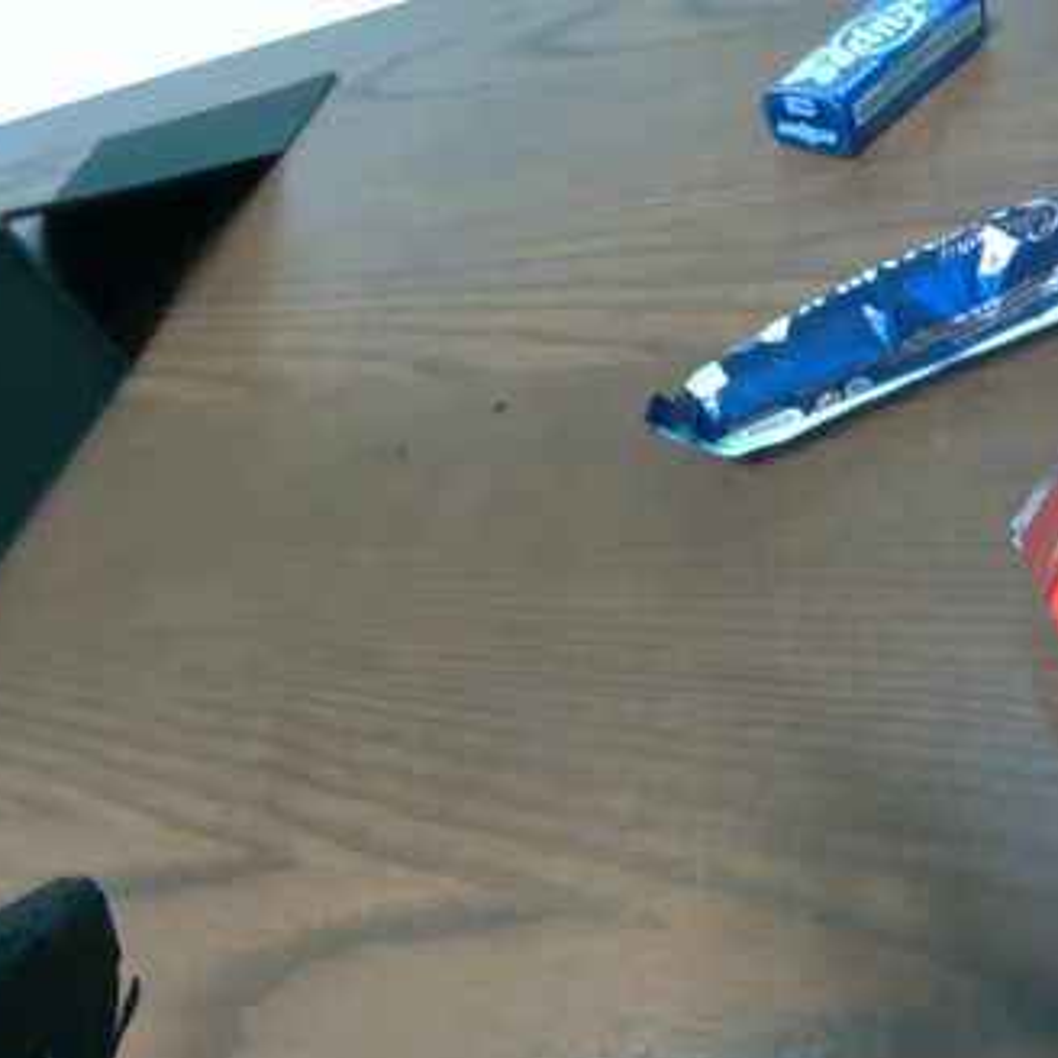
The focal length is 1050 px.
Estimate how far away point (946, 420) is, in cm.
28.2
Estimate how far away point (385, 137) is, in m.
0.532
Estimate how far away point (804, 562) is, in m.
0.272
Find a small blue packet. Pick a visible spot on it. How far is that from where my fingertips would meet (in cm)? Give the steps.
Where the fingertips would meet: pixel (607, 960), depth: about 9.5 cm
Small blue packet: pixel (1040, 262), depth: about 27.3 cm
Forward = object depth - fingertip depth = 27.3 - 9.5 = 17.8 cm
Right of the fingertips: about 11.3 cm
Down from the fingertips: about -11.7 cm
Distance = sqrt(forward^2 + right^2 + down^2) = sqrt(17.8^2 + 11.3^2 + (-11.7)^2) = 24.1 cm
